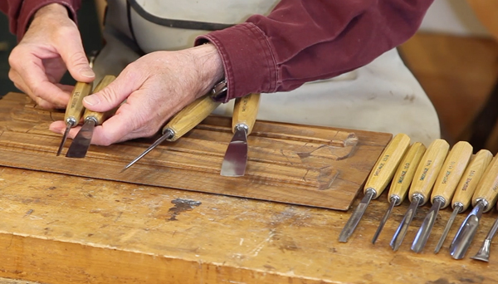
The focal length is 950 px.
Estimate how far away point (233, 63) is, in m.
1.754
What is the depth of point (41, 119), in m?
1.856
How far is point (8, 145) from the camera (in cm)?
173.6
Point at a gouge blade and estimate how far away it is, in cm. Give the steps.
Location: (466, 232)
Opposite edges: (453, 257), (482, 201)
Size in pixels = sqrt((482 - 453)^2 + (257 - 201)^2) = 63 px
Physical size ≈ 9.8 cm
Depth = focal length * physical size / size in pixels = 950 * 9.8 / 63 = 147.8 cm
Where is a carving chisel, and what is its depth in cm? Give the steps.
Location: (422, 185)
Opposite edges: (393, 249), (442, 139)
Size in pixels = sqrt((442 - 393)^2 + (249 - 139)^2) = 120 px
Physical size ≈ 20.2 cm
Depth = focal length * physical size / size in pixels = 950 * 20.2 / 120 = 159.9 cm
